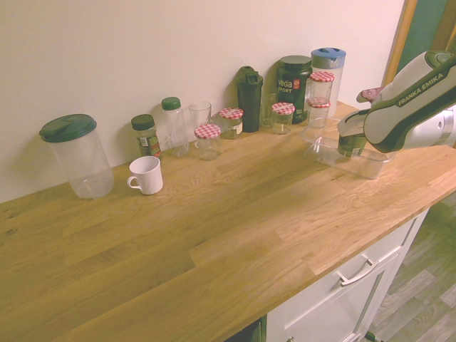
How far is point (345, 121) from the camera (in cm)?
67.9
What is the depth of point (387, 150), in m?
0.53
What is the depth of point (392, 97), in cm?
60.0
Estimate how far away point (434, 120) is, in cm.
50.2
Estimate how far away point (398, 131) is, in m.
0.49
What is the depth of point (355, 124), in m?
0.67
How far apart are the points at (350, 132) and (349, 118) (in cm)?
5.2
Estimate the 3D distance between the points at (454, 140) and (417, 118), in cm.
14.6
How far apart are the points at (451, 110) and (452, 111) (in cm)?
0.2
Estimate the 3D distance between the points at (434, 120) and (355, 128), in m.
0.20
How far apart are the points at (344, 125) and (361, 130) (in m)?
0.05
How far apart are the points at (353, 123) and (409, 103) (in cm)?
20.5
